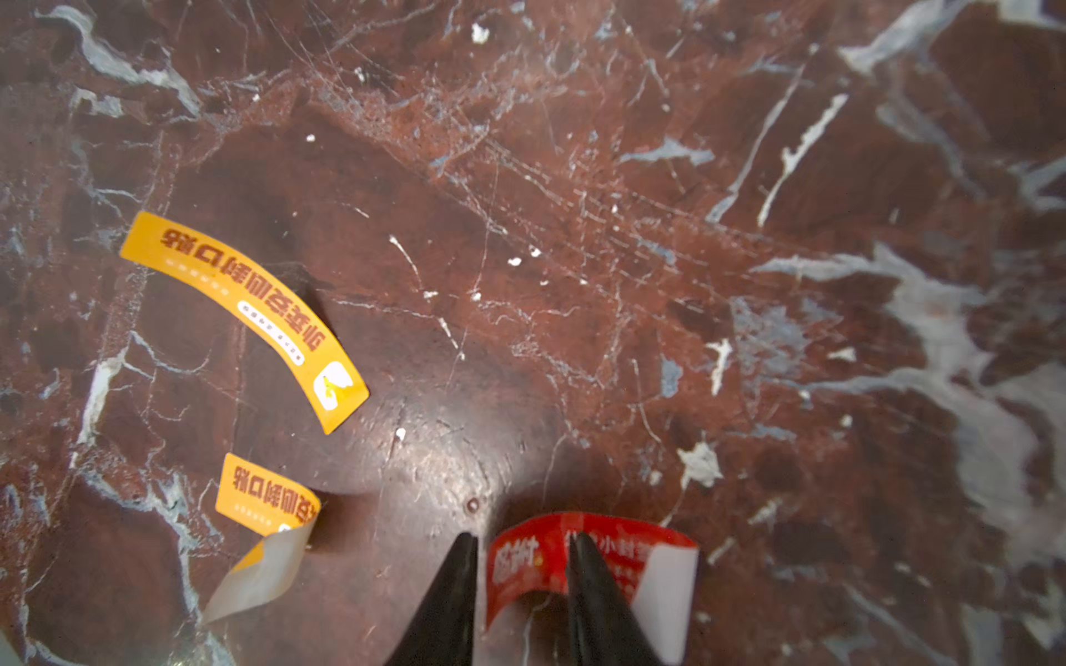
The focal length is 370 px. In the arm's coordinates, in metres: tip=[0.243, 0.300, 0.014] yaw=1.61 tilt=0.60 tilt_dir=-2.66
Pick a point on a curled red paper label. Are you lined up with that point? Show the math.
Curled red paper label: pixel (640, 544)
Going straight down, the gripper lands at: (527, 543)
Error right in the picture ≈ 0.029 m
Error up in the picture ≈ 0.003 m
Picture right, in the arm's axes = (cos(yaw), sin(yaw)) = (cos(1.61), sin(1.61)) = (-0.039, 0.999)
Picture up, in the arm's axes = (-sin(yaw), cos(yaw)) = (-0.999, -0.039)
Move = error right × picture right + error up × picture up = 0.029 × (-0.039, 0.999) + 0.003 × (-0.999, -0.039) = (-0.004, 0.029) m
Goal = tip + move = (0.243, 0.300) + (-0.004, 0.029) = (0.239, 0.329) m
Length of the move = √((-0.004)² + 0.029²) = 0.029 m
Lined up (within 0.02 m)? 0.029 ≥ 0.02, so no
